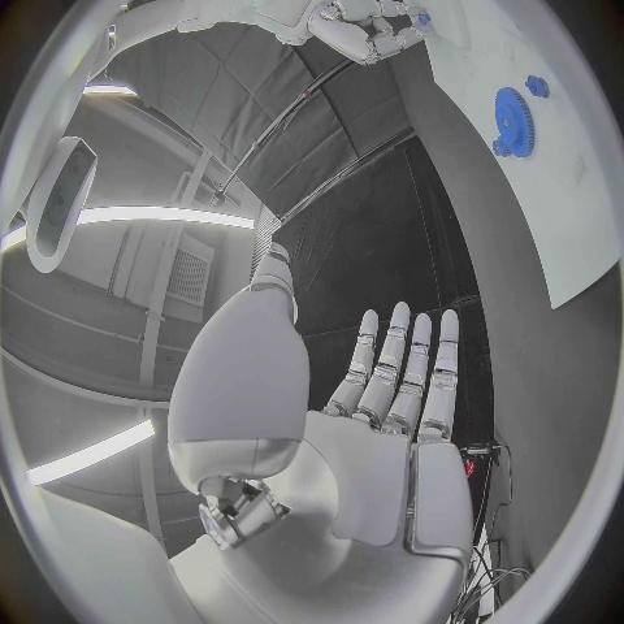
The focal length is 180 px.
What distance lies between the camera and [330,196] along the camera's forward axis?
110.1 cm

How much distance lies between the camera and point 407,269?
2.473 feet

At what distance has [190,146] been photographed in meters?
2.005

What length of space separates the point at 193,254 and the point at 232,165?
1344 mm

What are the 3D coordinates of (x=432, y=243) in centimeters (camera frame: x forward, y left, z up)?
(68.6, -52.9, 25.2)

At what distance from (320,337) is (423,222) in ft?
2.357

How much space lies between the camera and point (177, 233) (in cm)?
184.0

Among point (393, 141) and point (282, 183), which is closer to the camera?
point (393, 141)

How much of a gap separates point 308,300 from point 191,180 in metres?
2.540

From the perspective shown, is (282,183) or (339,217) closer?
(339,217)

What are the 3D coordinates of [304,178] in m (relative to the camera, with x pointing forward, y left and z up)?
(1.232, 0.082, 0.831)

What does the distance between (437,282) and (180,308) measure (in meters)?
2.439

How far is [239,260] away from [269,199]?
1378 millimetres

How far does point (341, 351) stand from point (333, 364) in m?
0.072

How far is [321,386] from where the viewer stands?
948mm

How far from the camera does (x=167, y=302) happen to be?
1678 mm

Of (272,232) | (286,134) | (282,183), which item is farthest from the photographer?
(272,232)

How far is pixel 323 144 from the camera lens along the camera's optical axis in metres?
1.008

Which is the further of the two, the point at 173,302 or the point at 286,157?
the point at 173,302

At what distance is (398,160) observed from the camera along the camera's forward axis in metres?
0.811

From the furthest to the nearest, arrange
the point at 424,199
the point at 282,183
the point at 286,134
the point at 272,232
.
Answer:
the point at 272,232 > the point at 282,183 > the point at 286,134 > the point at 424,199

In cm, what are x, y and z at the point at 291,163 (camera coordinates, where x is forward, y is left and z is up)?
(114.2, 17.5, 89.1)

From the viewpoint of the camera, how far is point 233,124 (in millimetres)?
890
